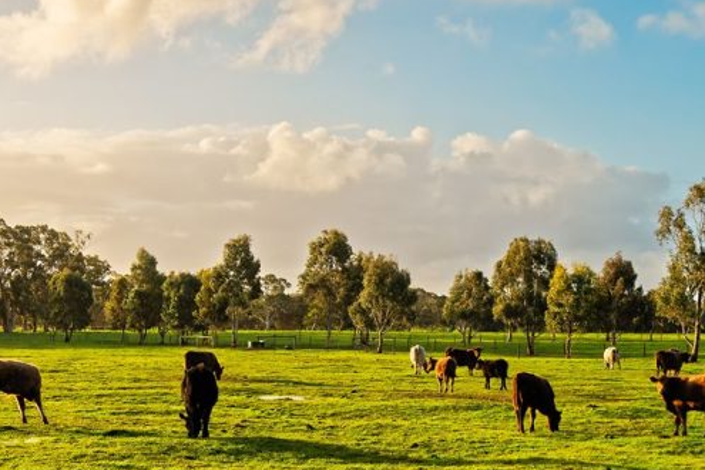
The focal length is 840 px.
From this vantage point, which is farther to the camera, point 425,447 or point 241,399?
point 241,399

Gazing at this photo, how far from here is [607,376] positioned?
49179mm

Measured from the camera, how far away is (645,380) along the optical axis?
44886 millimetres

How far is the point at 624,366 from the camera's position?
59967mm

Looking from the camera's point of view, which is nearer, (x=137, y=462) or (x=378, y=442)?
(x=137, y=462)

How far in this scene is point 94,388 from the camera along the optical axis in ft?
128

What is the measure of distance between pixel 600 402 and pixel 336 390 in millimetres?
11878

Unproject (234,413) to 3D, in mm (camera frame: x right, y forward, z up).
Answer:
(-4097, 29689, -6224)

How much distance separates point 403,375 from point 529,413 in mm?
19918

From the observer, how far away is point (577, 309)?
79.0m

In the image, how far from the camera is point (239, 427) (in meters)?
26.0

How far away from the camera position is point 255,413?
29.9 meters

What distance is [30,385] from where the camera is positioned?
27.5 meters

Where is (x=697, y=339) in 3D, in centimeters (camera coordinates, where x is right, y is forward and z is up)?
(2829, 6886, -860)

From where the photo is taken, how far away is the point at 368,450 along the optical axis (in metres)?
22.6

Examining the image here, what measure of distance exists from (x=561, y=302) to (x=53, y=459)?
209 feet

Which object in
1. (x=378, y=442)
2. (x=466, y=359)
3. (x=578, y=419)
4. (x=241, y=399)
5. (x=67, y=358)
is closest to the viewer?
(x=378, y=442)

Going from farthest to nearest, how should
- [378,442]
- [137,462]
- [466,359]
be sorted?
[466,359]
[378,442]
[137,462]

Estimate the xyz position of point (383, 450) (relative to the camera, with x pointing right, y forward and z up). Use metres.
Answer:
(0.85, 22.65, -5.74)

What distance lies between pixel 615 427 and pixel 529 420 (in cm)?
333

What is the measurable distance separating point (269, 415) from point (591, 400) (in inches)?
551

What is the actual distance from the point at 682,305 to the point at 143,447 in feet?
202

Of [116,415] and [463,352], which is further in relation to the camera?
[463,352]
